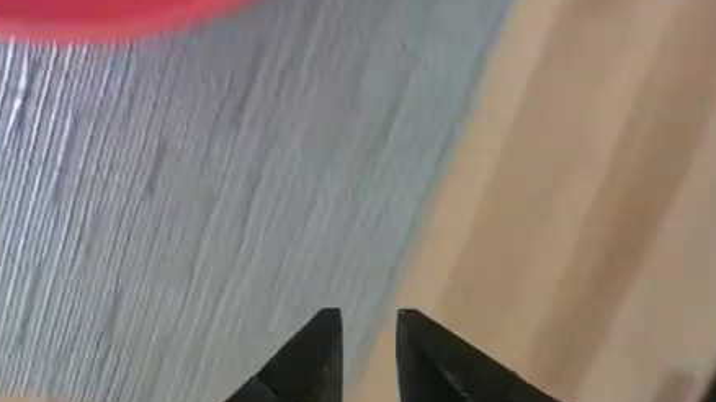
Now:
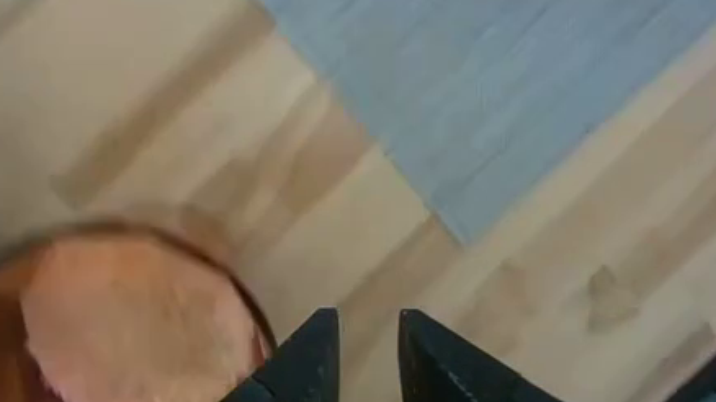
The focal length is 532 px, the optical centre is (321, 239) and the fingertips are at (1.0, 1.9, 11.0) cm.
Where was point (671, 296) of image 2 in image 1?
[611, 370]
